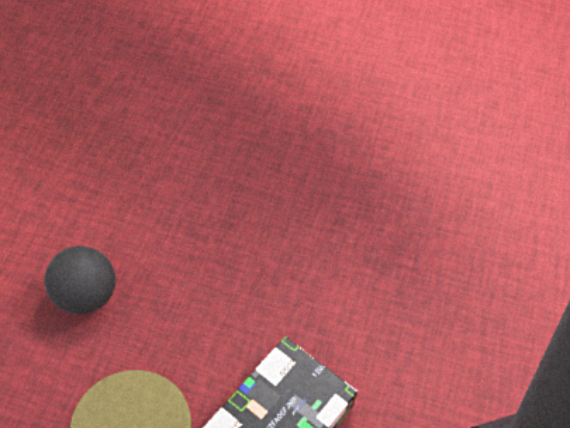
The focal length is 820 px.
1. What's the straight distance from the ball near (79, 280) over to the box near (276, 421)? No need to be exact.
About 19 cm
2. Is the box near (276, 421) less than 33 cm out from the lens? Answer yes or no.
No
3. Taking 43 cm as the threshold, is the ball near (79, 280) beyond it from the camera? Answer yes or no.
Yes
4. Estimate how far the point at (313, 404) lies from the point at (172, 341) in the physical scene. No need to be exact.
About 14 cm
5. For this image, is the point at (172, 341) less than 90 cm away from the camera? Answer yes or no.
Yes
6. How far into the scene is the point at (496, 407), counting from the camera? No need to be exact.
About 66 cm
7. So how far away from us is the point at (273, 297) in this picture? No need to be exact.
About 71 cm
